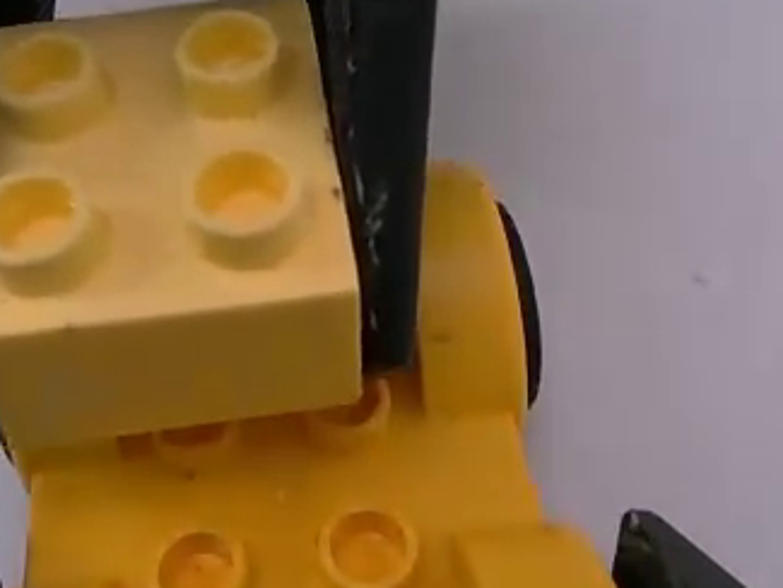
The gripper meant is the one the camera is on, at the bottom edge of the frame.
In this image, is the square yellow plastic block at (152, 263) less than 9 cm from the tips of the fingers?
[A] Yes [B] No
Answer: A
